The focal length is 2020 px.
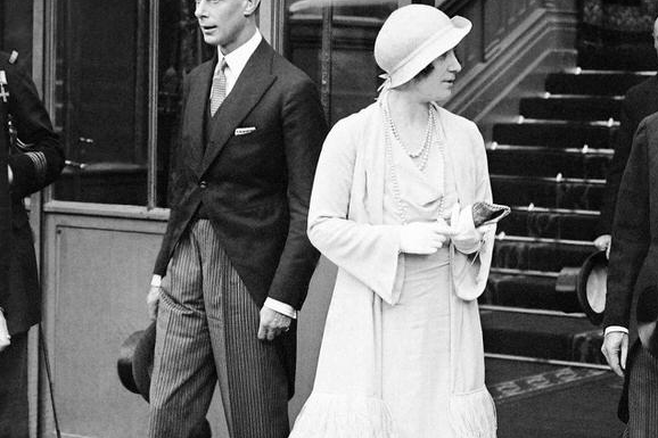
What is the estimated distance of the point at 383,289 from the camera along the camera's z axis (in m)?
5.72

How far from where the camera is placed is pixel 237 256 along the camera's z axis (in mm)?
6513

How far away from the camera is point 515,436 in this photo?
30.5 feet

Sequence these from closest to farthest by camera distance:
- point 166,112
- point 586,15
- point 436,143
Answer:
1. point 436,143
2. point 166,112
3. point 586,15

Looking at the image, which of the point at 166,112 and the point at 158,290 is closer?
the point at 158,290

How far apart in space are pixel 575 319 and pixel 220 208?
583 cm

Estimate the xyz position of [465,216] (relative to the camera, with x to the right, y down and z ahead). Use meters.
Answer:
(0.39, -0.01, 5.78)

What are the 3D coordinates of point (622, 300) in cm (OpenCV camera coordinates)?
(86, 24, 587)

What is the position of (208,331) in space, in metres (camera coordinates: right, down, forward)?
(-0.39, 0.37, 6.62)

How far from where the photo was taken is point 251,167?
6514mm

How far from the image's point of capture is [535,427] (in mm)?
9522

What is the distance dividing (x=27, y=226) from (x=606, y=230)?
2268 millimetres

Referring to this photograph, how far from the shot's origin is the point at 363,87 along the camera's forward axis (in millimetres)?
7969

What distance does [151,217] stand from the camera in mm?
8606

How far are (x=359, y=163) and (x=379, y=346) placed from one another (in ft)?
1.74

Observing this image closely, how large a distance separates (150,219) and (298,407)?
3.36ft

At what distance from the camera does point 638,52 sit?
48.6 ft

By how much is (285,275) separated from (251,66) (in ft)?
2.33

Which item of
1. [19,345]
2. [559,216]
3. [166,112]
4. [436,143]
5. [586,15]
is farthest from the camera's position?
[586,15]

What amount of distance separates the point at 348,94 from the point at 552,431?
7.49ft

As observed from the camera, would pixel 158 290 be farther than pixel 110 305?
No

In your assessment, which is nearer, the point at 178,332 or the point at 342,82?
the point at 178,332

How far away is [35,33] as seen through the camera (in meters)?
8.95
